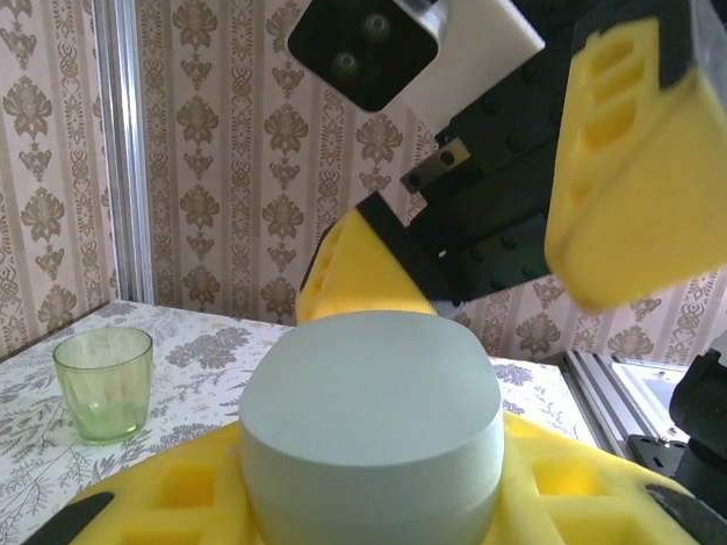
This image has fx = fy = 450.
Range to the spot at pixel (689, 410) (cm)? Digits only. 37.3
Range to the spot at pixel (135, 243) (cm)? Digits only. 74.6
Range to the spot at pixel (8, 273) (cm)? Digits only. 56.3
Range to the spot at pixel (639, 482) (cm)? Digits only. 6.1
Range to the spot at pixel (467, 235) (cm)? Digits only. 18.0
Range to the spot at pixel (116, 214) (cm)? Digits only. 72.9
